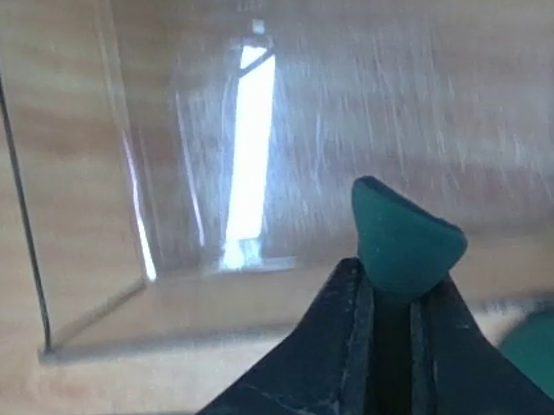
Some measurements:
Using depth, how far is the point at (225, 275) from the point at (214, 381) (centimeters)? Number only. 3.9
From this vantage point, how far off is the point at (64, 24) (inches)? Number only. 12.0
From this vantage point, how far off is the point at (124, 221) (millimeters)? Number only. 310
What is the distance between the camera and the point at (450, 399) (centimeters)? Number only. 8.7
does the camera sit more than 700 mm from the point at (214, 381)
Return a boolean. False
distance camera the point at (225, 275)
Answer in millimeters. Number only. 304
